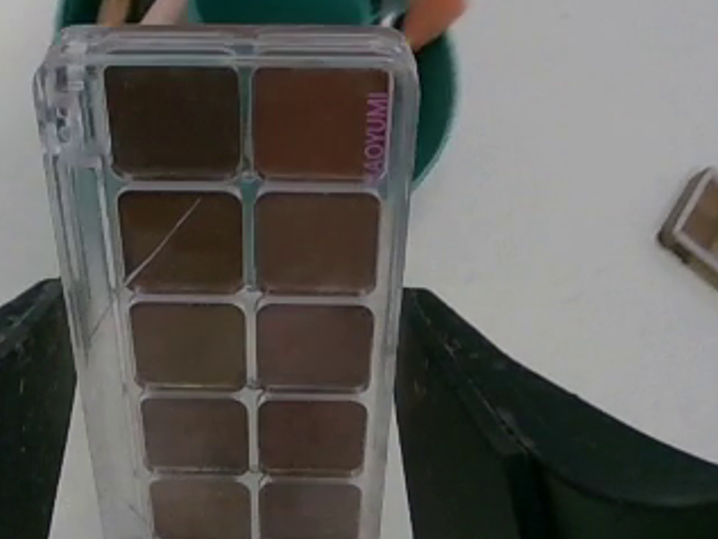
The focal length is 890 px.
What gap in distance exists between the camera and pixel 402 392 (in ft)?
0.469

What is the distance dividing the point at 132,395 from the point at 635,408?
12.88 inches

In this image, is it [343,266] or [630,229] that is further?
[630,229]

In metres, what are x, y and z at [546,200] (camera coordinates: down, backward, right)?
(-0.035, -0.456, 0.094)

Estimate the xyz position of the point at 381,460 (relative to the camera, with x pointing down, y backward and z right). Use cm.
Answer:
(3.4, -16.1, 0.4)

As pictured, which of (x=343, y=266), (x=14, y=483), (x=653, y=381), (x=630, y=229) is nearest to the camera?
(x=14, y=483)

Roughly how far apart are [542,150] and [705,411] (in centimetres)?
14.7

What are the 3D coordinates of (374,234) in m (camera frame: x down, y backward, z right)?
(-0.005, -0.134, 0.002)

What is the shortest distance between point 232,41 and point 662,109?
431 millimetres

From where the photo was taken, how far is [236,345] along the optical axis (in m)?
0.143

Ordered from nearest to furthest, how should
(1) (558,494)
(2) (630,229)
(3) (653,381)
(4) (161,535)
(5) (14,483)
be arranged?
(1) (558,494)
(5) (14,483)
(4) (161,535)
(3) (653,381)
(2) (630,229)

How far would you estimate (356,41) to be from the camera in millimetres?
120

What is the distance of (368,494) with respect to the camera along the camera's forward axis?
0.539 ft

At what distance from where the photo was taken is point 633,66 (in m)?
0.509

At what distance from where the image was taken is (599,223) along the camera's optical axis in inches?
18.13

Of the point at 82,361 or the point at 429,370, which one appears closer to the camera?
the point at 429,370

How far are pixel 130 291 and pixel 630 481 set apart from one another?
86 mm

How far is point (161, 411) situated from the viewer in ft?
0.488

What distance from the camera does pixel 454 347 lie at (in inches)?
4.52

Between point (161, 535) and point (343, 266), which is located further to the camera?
point (161, 535)

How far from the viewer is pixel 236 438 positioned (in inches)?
6.03
